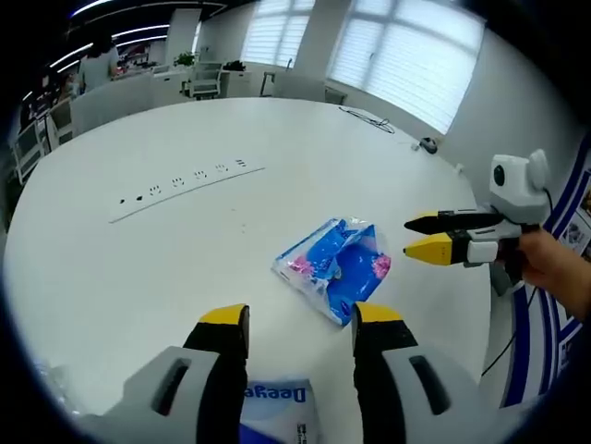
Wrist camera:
Q1. Measure the straight-line distance from the spot at pixel (146,153) to the spot at pixel (148,125). Report lengths in meters.
A1. 0.213

Q2. Do you think the spot at pixel (355,204) or the spot at pixel (175,260) is closer to the camera?
A2. spot at pixel (175,260)

Q3. So how far away from us is the spot at pixel (440,152) in this picture in meters?
A3. 1.578

Q4. Does the camera see the spot at pixel (297,251) from a shorter distance than the spot at pixel (146,153)? Yes or no?
A4. yes

Q5. Could you work out the distance between the spot at pixel (175,260) and the spot at pixel (440,152) in meters?
A5. 2.276

Q6. Can you tell me whether the spot at pixel (222,241) or the spot at pixel (148,125) is closer to the camera?
A6. spot at pixel (222,241)

Q7. need distance the spot at pixel (297,251) to the spot at pixel (222,241)
Report lengths in meters.
A7. 0.093

